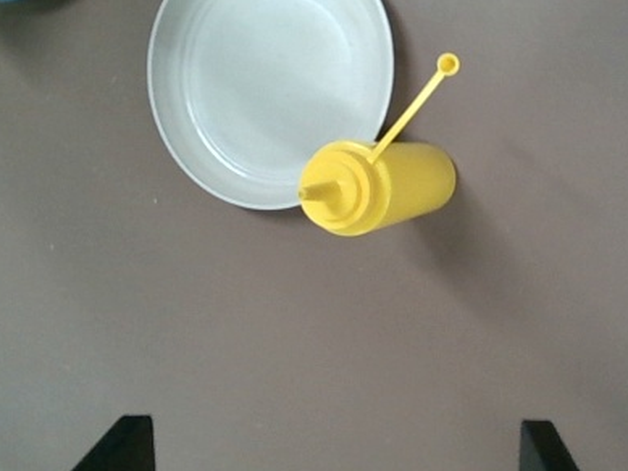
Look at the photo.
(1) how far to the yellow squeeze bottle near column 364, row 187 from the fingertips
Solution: 0.142 m
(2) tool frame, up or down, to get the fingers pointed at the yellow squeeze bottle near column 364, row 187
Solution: up
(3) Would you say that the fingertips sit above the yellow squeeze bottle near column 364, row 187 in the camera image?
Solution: no
